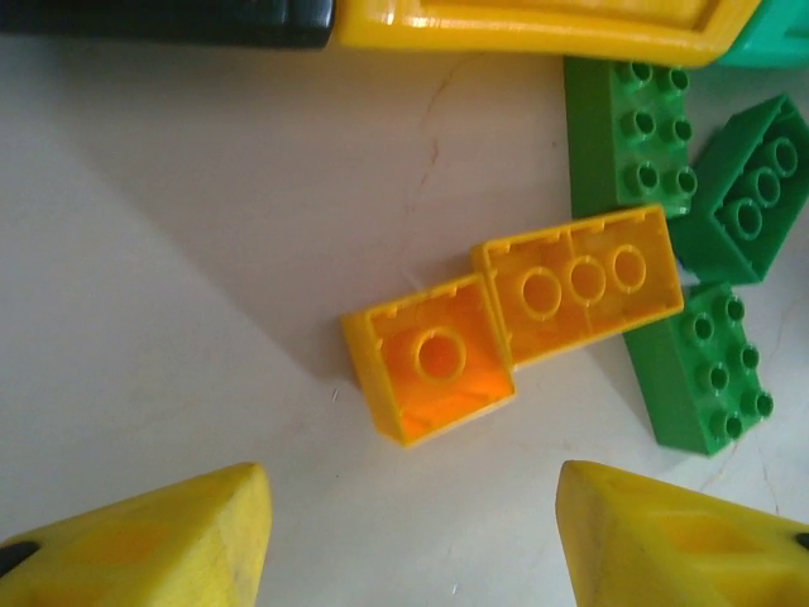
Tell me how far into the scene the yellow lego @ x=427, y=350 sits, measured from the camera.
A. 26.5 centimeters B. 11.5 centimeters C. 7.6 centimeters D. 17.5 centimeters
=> B
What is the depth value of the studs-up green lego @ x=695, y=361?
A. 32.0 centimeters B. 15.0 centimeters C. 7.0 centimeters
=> B
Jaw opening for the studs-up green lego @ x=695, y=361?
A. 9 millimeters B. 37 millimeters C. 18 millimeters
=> B
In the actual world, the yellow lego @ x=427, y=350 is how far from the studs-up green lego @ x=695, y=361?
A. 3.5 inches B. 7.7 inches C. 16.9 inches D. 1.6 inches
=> A
